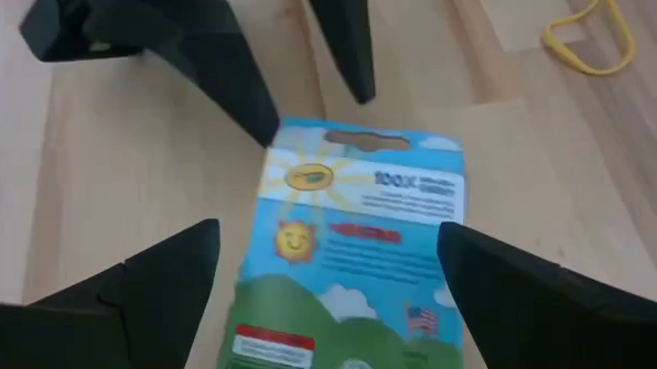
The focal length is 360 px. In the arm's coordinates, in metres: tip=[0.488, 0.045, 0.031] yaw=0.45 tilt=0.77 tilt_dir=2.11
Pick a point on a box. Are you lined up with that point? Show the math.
Box: pixel (354, 252)
Spot straight below the gripper: (335, 243)
Offset right in the image ≈ 0.006 m
Offset up in the image ≈ -0.004 m
Image right, in the arm's axes = (cos(yaw), sin(yaw)) = (cos(0.45), sin(0.45)) = (0.900, 0.435)
Image up, in the arm's axes = (-sin(yaw), cos(yaw)) = (-0.435, 0.900)
Move = offset right · image right + offset up · image up = 0.006 · (0.900, 0.435) + (-0.004) · (-0.435, 0.900) = (0.007, -0.001) m
New position = tip + move = (0.488, 0.045) + (0.007, -0.001) = (0.495, 0.044) m
Distance to move = √(0.007² + (-0.001)²) = 0.007 m
Lined up (within 0.02 m)? 0.007 < 0.02, so yes
